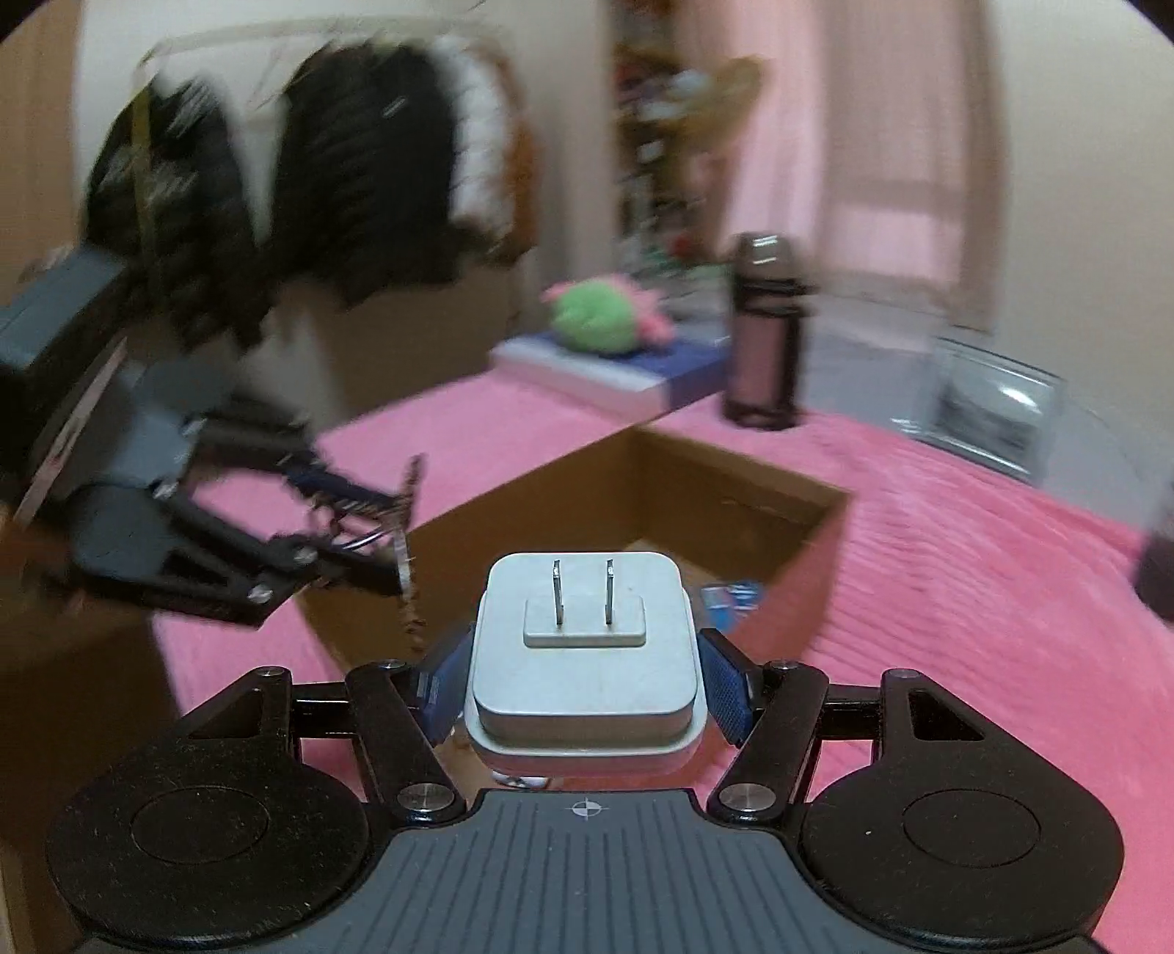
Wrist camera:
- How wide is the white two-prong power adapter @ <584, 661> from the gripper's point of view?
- 4.7 cm or so.
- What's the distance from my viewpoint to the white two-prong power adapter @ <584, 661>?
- It's 10.8 cm away.
